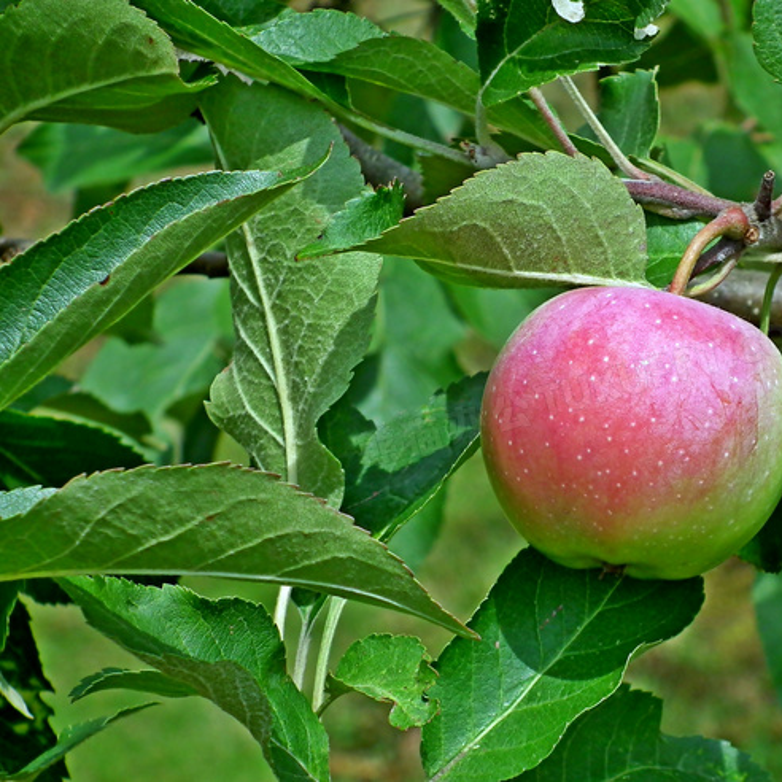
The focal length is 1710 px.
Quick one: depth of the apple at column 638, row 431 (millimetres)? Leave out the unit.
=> 366
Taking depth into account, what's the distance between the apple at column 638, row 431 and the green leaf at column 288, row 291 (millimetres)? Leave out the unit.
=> 94
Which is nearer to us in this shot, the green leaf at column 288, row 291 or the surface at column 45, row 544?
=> surface at column 45, row 544
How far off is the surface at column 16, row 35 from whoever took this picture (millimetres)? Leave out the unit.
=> 376
